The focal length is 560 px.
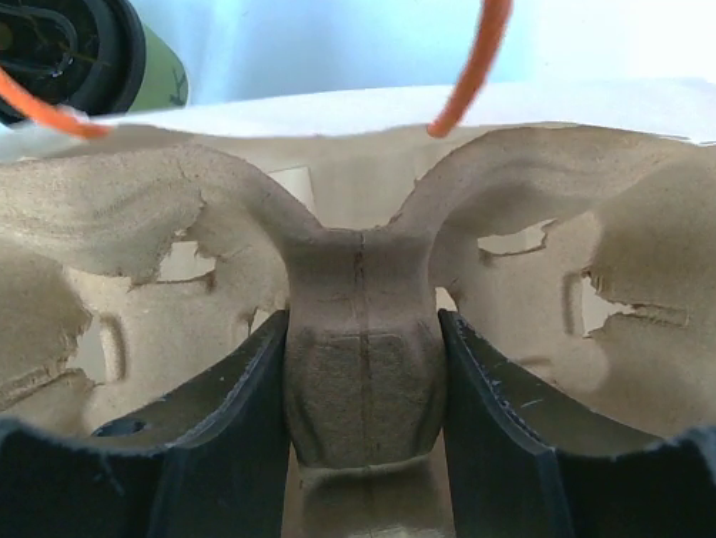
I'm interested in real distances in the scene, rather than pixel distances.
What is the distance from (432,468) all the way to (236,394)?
0.063m

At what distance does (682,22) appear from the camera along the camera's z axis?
1.151ft

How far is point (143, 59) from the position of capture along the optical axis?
0.903ft

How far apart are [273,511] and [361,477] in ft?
0.102

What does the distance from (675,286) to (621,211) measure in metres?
0.024

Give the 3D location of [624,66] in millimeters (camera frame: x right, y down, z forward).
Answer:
(175, -134, 355)

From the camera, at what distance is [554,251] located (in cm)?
15.8

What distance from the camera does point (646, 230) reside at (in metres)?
0.146

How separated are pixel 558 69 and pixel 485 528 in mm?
343

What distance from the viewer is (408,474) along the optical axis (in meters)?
0.131

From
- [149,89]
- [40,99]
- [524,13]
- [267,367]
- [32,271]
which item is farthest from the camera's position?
[524,13]

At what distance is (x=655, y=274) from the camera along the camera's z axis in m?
0.149

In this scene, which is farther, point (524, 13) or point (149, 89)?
point (524, 13)

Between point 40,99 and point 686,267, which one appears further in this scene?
point 40,99

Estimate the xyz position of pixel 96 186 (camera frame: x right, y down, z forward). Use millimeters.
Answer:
(-53, -17, 111)

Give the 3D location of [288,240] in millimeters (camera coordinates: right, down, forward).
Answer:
(-15, -6, 117)

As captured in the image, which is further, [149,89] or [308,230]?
[149,89]

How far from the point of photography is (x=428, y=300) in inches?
4.87

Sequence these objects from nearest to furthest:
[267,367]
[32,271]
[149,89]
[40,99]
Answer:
1. [267,367]
2. [32,271]
3. [40,99]
4. [149,89]

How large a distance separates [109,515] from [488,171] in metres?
0.095

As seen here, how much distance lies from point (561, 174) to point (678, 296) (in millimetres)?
55

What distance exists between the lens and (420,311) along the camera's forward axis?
0.121 m

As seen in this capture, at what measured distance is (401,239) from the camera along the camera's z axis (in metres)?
0.118
